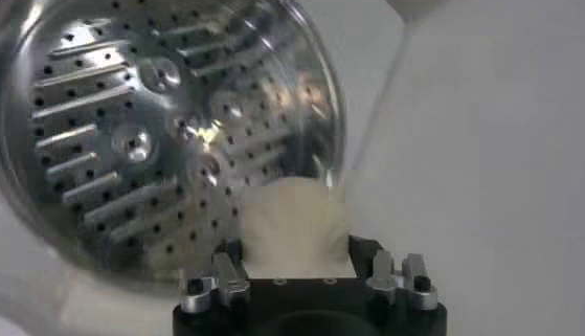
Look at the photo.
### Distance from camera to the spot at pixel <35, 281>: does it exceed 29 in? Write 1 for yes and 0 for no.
0

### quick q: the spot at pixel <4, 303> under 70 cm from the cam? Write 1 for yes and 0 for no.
1

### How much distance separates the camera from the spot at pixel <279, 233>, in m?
0.226 m

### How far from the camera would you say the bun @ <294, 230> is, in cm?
22.6 cm

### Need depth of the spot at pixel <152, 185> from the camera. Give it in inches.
12.5 in

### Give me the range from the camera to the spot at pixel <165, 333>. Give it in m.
0.264 m

